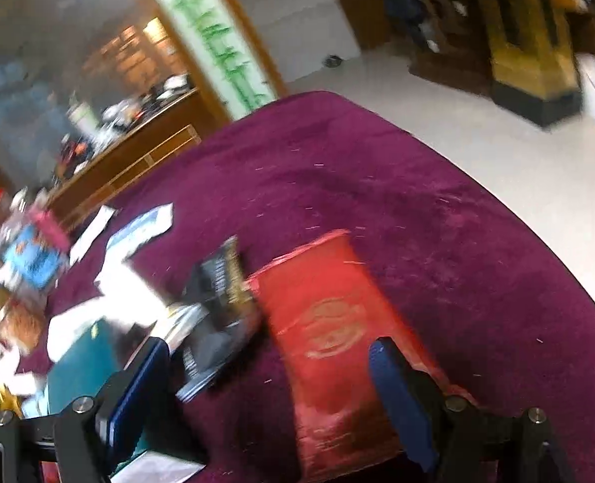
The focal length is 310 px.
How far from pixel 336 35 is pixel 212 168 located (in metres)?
4.285

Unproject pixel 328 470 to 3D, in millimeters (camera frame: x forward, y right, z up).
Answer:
(107, 16, -99)

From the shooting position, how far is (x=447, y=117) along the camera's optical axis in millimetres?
1731

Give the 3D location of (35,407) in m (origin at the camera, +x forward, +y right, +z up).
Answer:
(0.189, -0.260, -0.166)

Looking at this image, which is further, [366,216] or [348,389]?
[366,216]

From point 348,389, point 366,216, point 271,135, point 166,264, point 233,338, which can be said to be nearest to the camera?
point 348,389

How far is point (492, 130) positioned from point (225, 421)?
1.914 meters

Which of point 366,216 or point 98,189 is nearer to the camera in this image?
point 366,216

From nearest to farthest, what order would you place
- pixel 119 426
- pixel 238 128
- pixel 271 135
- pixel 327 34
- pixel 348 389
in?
pixel 119 426 < pixel 348 389 < pixel 271 135 < pixel 238 128 < pixel 327 34

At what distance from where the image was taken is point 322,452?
0.114 meters

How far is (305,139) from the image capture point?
0.405 meters

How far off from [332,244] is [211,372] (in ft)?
0.382

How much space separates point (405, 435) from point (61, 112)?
1595mm

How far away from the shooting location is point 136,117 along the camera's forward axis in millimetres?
1037

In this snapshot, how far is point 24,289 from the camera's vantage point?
38.0 cm

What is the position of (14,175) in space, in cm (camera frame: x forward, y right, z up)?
(107.8, -147.0, 38.1)

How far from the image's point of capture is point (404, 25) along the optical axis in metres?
2.275

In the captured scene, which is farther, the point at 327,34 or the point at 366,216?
the point at 327,34

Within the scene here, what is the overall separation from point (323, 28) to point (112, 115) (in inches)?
146.48

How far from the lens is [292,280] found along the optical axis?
0.654 feet

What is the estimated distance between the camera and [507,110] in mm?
1526

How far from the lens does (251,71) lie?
1.139 meters

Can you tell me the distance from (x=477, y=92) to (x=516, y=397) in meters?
2.351
